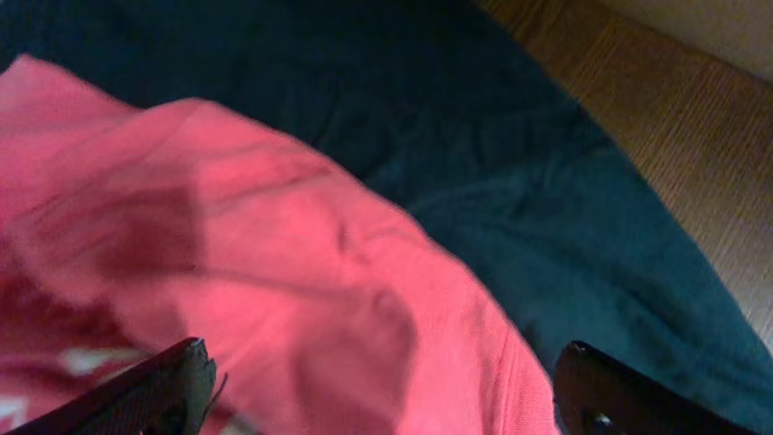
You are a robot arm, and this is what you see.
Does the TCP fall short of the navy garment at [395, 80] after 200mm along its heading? No.
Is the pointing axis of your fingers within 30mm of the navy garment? No.
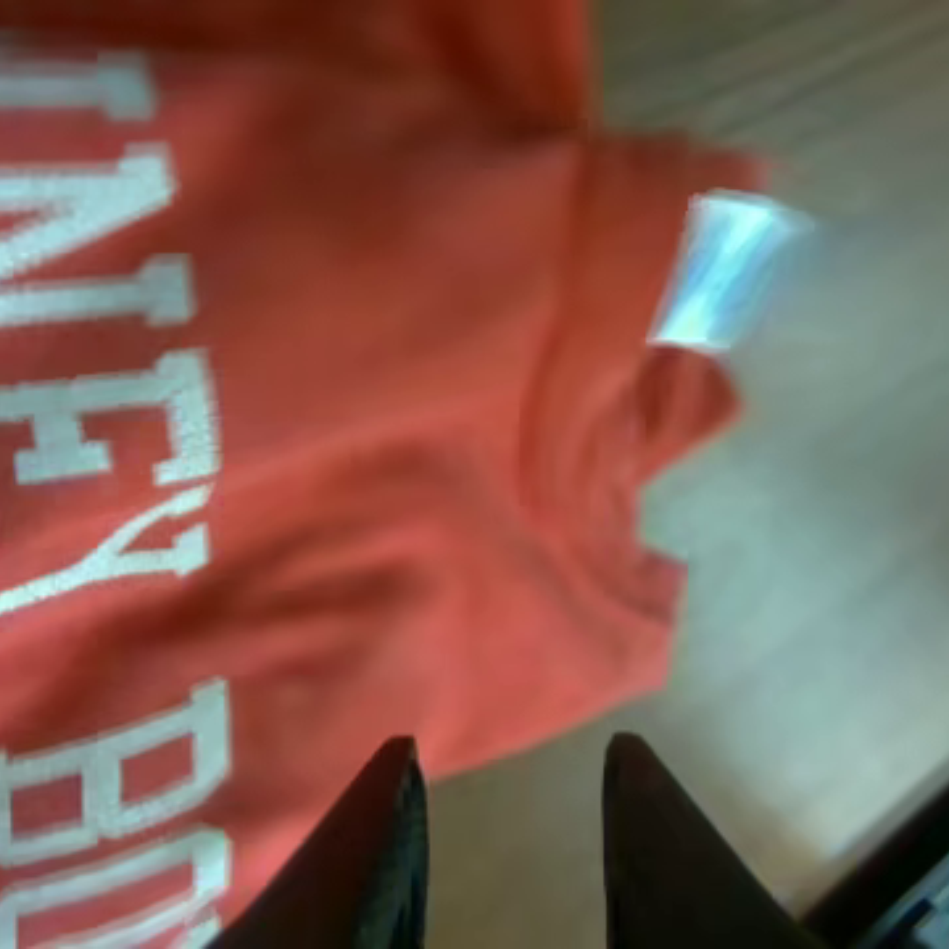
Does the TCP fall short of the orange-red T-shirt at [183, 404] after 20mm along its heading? Yes.
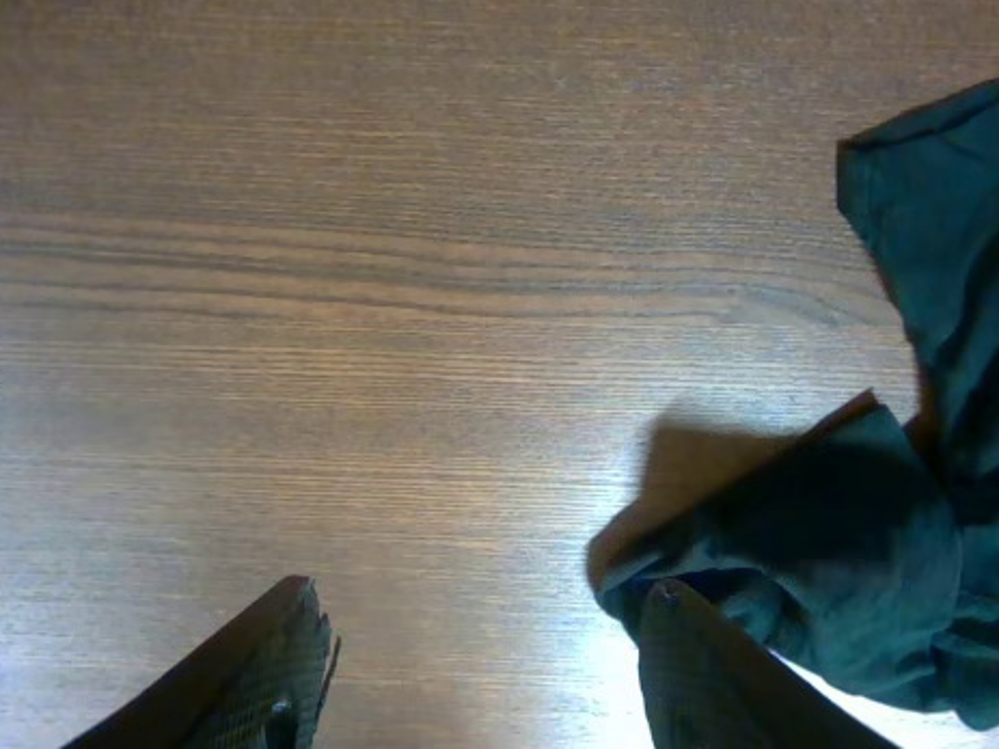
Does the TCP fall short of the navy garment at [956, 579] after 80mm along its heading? Yes.
